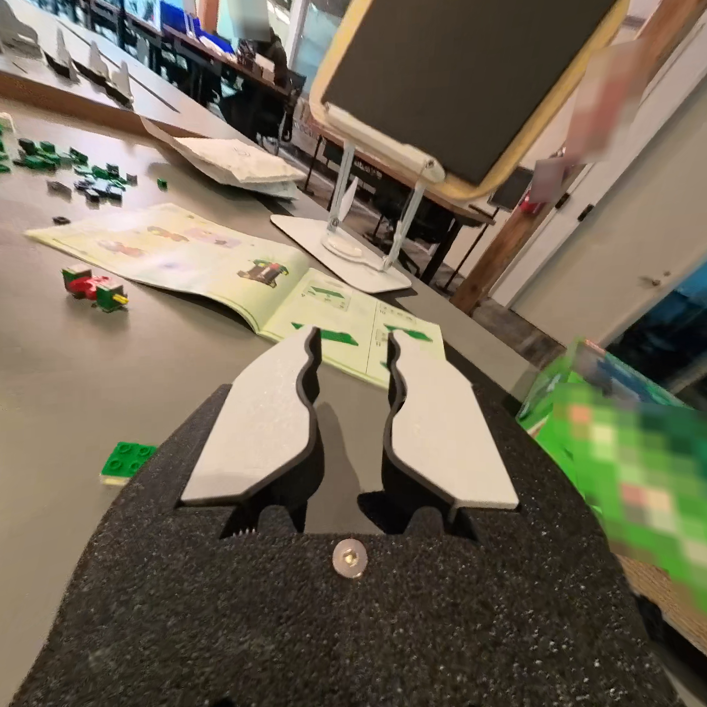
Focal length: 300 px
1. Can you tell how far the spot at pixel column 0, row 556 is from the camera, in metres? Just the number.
0.106
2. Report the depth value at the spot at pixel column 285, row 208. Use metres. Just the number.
0.562
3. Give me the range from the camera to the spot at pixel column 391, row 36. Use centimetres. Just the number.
38.7
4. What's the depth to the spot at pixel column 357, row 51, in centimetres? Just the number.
41.1
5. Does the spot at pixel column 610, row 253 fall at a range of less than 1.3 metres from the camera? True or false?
False
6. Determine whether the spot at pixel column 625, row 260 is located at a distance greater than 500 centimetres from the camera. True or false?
False
